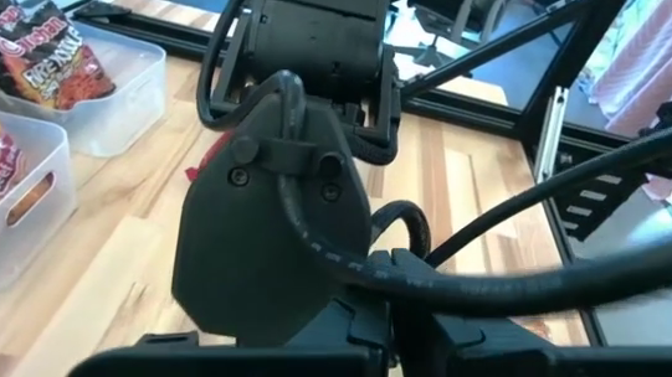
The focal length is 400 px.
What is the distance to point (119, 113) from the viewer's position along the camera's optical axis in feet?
1.521

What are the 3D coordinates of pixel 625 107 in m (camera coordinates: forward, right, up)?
(2.733, 2.028, 0.570)

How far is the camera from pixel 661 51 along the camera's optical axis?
261.3cm

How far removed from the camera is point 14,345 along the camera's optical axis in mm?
308

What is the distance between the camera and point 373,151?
0.601 ft

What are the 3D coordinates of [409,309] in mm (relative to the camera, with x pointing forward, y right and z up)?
(80, 15, -24)

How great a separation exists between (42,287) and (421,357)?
0.382m

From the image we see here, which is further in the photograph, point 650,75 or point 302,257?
point 650,75

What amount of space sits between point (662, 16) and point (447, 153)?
3.144 m

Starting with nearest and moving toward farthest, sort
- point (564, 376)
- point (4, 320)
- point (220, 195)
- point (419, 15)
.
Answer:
point (564, 376)
point (220, 195)
point (4, 320)
point (419, 15)

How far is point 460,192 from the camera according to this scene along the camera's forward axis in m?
0.545

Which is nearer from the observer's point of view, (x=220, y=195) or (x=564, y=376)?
(x=564, y=376)

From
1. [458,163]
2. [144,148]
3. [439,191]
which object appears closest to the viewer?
[144,148]

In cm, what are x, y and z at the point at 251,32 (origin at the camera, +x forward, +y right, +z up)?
(18.9, -3.9, 7.2)

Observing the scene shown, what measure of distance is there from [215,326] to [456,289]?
0.090 meters

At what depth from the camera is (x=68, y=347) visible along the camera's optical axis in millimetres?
313

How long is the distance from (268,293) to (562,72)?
62.9cm

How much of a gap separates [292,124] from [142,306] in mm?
296

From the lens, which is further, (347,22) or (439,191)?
(439,191)

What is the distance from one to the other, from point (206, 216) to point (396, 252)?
0.202 ft

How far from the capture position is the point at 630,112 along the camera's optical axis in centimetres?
271.9

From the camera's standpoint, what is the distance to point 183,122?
54.1cm

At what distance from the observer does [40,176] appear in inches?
13.48
